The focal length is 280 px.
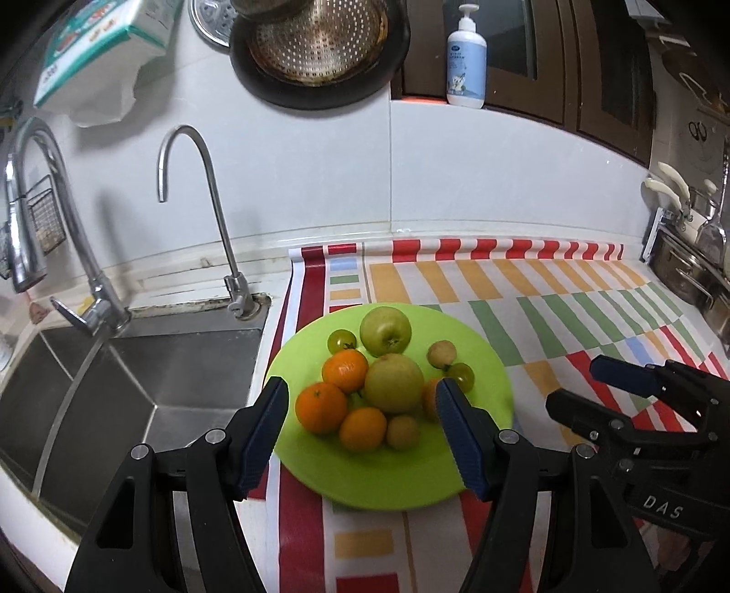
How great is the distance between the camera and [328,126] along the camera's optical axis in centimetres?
31.5

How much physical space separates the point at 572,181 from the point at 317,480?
1.935ft

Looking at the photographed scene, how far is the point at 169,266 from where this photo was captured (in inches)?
15.86

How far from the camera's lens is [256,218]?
0.39 meters

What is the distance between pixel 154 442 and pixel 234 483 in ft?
0.85

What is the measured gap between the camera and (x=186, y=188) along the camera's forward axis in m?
0.34

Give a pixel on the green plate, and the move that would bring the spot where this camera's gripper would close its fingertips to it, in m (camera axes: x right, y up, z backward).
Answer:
[493, 365], offset (0.125, -0.018, -0.112)

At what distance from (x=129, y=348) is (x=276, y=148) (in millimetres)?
376

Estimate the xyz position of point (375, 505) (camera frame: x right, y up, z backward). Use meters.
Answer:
(0.009, -0.129, -0.153)

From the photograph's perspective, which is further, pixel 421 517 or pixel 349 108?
pixel 349 108

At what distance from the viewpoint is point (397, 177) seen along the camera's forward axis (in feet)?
1.22

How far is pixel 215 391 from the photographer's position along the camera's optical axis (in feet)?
0.90

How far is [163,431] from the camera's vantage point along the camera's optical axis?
0.742 ft

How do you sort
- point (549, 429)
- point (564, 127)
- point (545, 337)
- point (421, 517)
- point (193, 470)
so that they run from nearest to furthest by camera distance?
point (193, 470), point (421, 517), point (549, 429), point (545, 337), point (564, 127)

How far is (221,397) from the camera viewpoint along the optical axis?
0.881 feet

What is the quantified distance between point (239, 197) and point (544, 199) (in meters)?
0.51

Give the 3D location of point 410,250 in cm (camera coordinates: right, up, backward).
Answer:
(7.5, 9.2, -41.9)

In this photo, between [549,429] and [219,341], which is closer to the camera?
[549,429]
